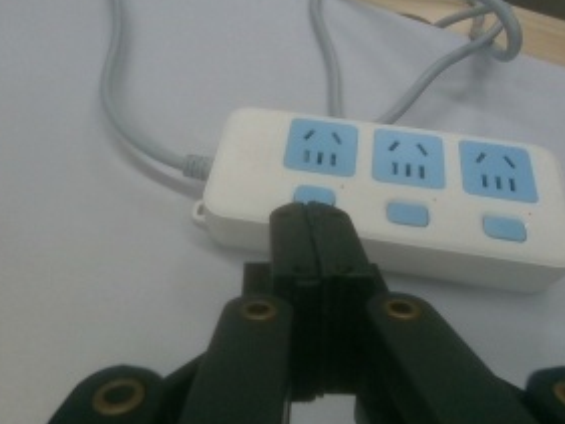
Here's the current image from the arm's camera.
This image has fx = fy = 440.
### The power strip at (389,195) is how far from the camera? Use millimetres. A rough figure will do. Answer in a sentence.
The depth of the power strip at (389,195) is 201 millimeters.

### Quick one: pixel (83,19) or pixel (7,238), which is farther out from the camera? Answer in a sentence.
Depth comparison of pixel (7,238) and pixel (83,19): the farther is pixel (83,19).

### how far away is pixel (336,169) from the camera in this shot
Use millimetres. A rough figure will do. Answer in a sentence.
The depth of pixel (336,169) is 208 millimeters.

### Compute the depth of pixel (27,330) in camera coordinates. Use millimetres. A rough figure will do. Answer in a sentence.
Measured from the camera, pixel (27,330) is 188 millimeters away.

### How far does pixel (521,179) lie from the point of view of this shot? Use millimetres. A rough figure will do. Answer in a sentence.
Pixel (521,179) appears at a camera distance of 208 millimeters.

### what is distance of pixel (129,43) to the camera
Use millimetres. A rough figure will do. Answer in a sentence.
The range from the camera to pixel (129,43) is 297 millimeters.

### Is pixel (37,111) less than 140 millimeters out from the lens? Yes or no?
No

